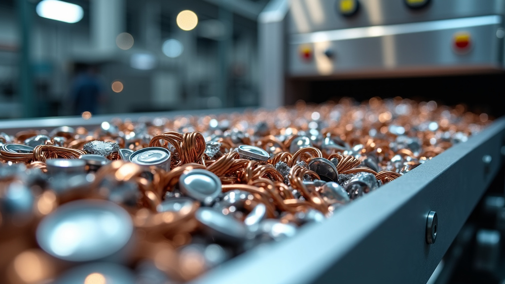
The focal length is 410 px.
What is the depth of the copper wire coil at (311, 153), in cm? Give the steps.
Opposite edges: (287, 163), (321, 152)
True size ≈ 6.4 cm
Size in the image = √((321 − 287)² + (163 − 152)²) = 36 px
Depth = focal length × true size ÷ size in the image = 410 × 6.4 ÷ 36 = 72.9 cm
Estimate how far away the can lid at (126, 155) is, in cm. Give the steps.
Opposite edges: (118, 152), (133, 152)
True size ≈ 2.4 cm
Size in the image = 133 − 118 = 15 px
Depth = focal length × true size ÷ size in the image = 410 × 2.4 ÷ 15 = 65.6 cm
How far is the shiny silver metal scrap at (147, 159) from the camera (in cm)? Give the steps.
Opposite edges: (129, 156), (170, 166)
True size ≈ 6.0 cm
Size in the image = √((170 − 129)² + (166 − 156)²) = 42 px
Depth = focal length × true size ÷ size in the image = 410 × 6.0 ÷ 42 = 58.6 cm
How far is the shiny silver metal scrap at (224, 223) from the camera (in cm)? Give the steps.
Opposite edges: (195, 214), (246, 236)
True size ≈ 4.8 cm
Size in the image = √((246 − 195)² + (236 − 214)²) = 56 px
Depth = focal length × true size ÷ size in the image = 410 × 4.8 ÷ 56 = 35.1 cm
